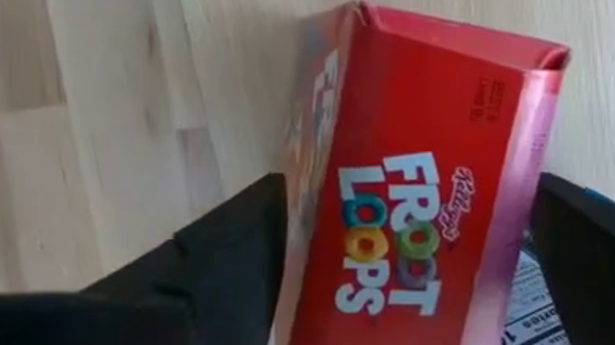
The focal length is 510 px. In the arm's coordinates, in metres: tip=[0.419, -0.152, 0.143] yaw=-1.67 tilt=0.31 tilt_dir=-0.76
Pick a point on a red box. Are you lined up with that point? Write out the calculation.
Red box: pixel (427, 92)
Going straight down, the gripper lands at: (418, 196)
Offset right in the image ≈ -0.005 m
Offset up in the image ≈ 0.024 m
Image right, in the arm's axes = (cos(yaw), sin(yaw)) = (cos(-1.67), sin(-1.67)) = (-0.099, -0.995)
Image up, in the arm's axes = (-sin(yaw), cos(yaw)) = (0.995, -0.099)
Move = offset right × image right + offset up × image up = -0.005 × (-0.099, -0.995) + 0.024 × (0.995, -0.099) = (0.024, 0.003) m
Goal = tip + move = (0.419, -0.152) + (0.024, 0.003) = (0.443, -0.149) m
Length of the move = √(0.024² + 0.003²) = 0.024 m
Lined up (within 0.02 m)? 0.024 ≥ 0.02, so no
